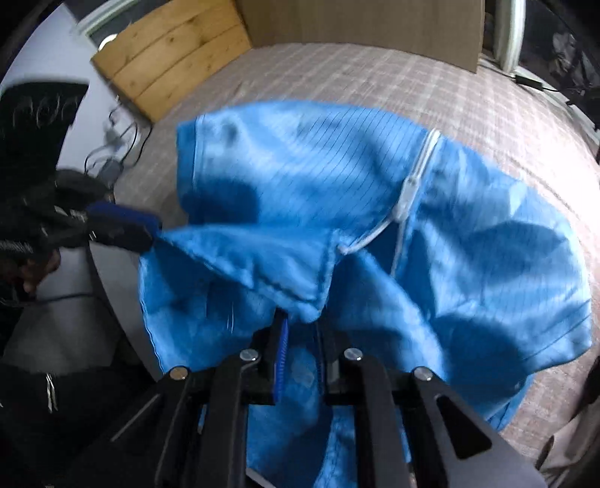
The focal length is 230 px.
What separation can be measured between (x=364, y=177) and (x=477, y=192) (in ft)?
0.25

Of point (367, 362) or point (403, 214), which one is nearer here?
point (367, 362)

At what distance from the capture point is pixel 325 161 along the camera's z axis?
130mm

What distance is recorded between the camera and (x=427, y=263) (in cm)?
12.5

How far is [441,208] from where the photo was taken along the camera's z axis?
0.12 meters

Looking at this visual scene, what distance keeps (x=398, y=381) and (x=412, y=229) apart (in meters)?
0.09

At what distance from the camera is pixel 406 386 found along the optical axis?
0.209ft

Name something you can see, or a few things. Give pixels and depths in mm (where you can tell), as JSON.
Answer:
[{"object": "white zipper", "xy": [412, 187], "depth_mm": 122}, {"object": "wooden headboard", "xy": [168, 56]}]

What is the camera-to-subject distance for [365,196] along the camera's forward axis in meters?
0.13

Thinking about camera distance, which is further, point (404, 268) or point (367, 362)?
point (404, 268)

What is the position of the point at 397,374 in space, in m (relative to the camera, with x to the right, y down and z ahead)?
(0.035, 0.045, 0.070)

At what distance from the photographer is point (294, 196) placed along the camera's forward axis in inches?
5.08

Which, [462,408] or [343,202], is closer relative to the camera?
[462,408]

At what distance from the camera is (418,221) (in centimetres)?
13.0

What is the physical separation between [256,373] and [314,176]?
0.10 m

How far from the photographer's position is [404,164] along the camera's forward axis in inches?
4.79

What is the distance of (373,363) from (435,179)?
0.376 feet

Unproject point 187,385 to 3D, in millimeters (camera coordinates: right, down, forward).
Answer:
(-38, 45, 62)
